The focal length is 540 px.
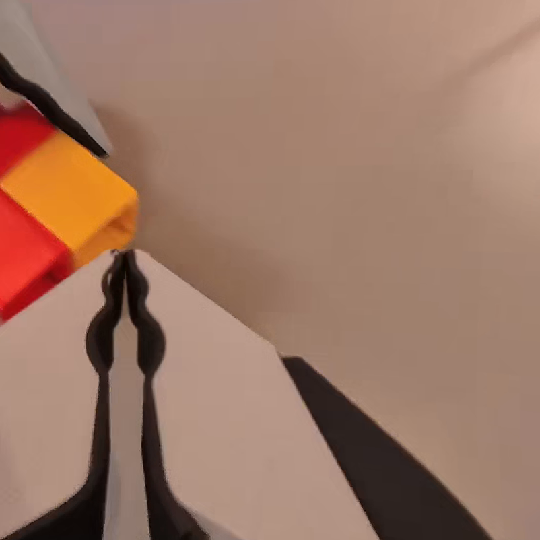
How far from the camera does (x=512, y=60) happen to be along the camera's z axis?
0.288 metres

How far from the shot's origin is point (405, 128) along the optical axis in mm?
259

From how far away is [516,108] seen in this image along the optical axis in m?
0.276

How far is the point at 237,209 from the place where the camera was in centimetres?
22.5

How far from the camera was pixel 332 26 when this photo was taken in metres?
0.275

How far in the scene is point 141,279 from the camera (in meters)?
0.117

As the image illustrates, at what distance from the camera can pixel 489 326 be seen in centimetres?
23.0

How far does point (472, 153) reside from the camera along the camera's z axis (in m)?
0.262

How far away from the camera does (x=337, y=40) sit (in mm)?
272
